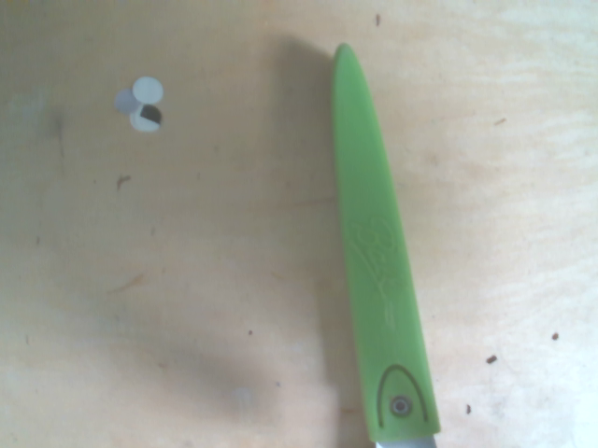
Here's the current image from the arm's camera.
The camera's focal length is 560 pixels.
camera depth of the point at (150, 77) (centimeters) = 17
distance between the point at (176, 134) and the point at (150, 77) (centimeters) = 2
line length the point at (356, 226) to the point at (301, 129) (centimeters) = 4
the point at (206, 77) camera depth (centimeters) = 17
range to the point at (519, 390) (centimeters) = 17
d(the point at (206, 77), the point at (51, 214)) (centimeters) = 6
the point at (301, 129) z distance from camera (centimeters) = 17
